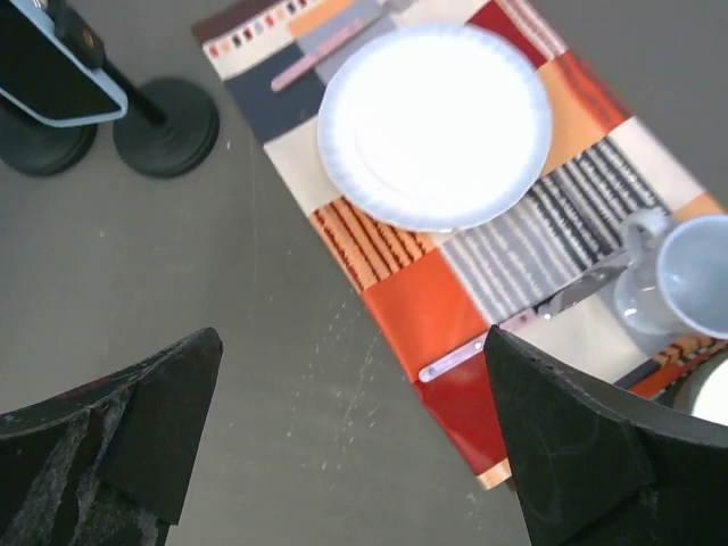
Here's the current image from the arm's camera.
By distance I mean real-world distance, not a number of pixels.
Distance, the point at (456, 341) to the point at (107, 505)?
Roughly 34.0 centimetres.
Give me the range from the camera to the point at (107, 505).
8.3 centimetres.
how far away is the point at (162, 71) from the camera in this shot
Somewhere near 48.9 centimetres.
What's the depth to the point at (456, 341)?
I'd say 39.6 centimetres.
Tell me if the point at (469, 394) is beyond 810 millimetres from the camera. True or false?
False
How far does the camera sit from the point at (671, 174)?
Maybe 40.2 centimetres.
